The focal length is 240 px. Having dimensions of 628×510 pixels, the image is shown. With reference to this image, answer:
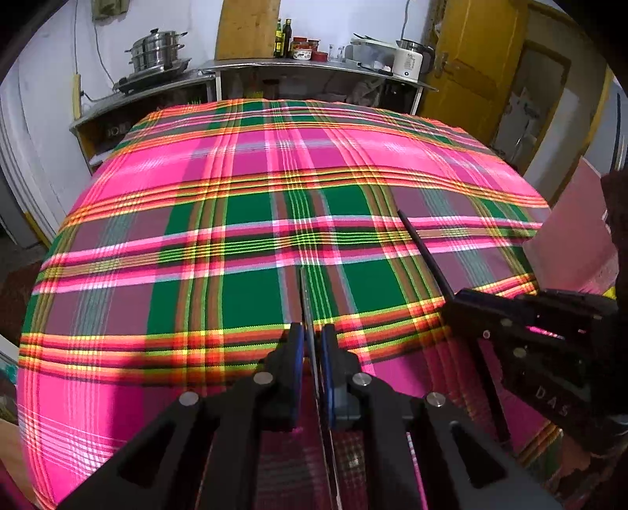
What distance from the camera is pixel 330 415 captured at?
69mm

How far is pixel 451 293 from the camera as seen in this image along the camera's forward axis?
0.149m

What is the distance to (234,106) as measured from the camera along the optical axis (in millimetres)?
338

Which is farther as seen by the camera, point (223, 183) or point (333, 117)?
point (333, 117)

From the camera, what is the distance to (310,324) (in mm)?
128

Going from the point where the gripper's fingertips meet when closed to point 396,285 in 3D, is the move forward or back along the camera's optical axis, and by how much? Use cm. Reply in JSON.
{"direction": "forward", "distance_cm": 2.1}

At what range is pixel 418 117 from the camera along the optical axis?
1.406ft

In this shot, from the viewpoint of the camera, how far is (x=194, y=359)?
10.9cm

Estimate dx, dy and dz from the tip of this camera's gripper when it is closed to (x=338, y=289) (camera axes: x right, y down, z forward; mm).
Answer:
(17, -23, 14)

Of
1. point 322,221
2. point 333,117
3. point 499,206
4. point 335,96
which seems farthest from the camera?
point 335,96

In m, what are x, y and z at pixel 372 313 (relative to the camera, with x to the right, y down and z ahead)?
(0.037, 0.026, 0.138)

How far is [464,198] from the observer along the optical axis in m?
0.223

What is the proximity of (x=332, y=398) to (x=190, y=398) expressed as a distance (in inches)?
1.91

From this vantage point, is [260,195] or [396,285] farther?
[260,195]

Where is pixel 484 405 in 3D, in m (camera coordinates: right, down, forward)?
(0.110, 0.086, 0.104)

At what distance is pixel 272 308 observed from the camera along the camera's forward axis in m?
0.133

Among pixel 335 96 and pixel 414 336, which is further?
pixel 335 96

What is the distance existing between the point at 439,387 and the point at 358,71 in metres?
1.189

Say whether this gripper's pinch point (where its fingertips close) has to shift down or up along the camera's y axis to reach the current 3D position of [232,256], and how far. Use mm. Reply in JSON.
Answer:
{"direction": "up", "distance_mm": 43}

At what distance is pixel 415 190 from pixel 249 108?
30.8 cm

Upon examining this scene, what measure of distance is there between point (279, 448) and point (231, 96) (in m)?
1.410

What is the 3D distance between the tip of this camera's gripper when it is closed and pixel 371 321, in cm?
3.6

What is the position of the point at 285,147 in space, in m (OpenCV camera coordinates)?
(-0.027, -0.131, 0.235)

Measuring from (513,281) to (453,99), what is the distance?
156.0 cm

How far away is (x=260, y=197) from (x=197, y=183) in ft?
0.213

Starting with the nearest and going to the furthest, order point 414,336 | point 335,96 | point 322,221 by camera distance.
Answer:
point 414,336, point 322,221, point 335,96

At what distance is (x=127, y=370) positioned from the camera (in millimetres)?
97
